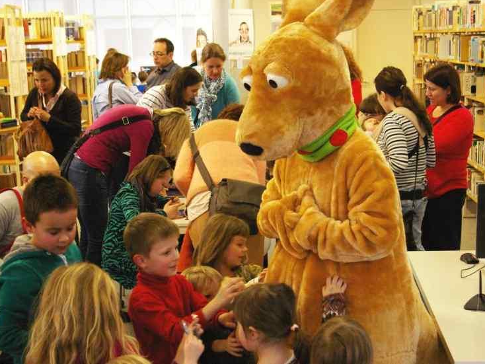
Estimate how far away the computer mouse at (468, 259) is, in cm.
368.6
